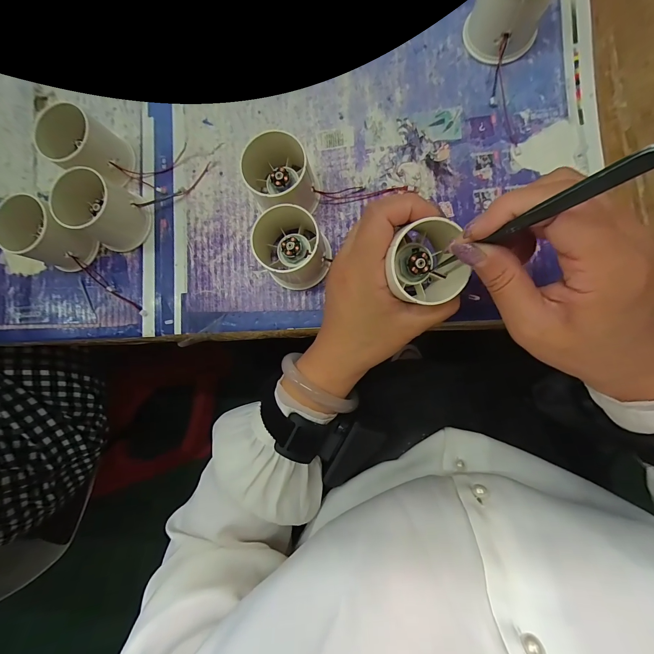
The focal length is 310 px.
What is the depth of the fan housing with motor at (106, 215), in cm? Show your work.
Edge pixels: (53, 185), (149, 234)
True size: about 9.3 cm
Size in the image = sqrt((149 - 53)^2 + (234 - 185)^2) = 108 px
Distance from the camera = focal length * true size / size in the image = 310 * 9.3 / 108 = 26.7 cm
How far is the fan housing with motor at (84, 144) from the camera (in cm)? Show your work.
Edge pixels: (37, 117), (131, 180)
True size: about 9.9 cm
Size in the image = sqrt((131 - 37)^2 + (180 - 117)^2) = 113 px
Distance from the camera = focal length * true size / size in the image = 310 * 9.9 / 113 = 27.2 cm
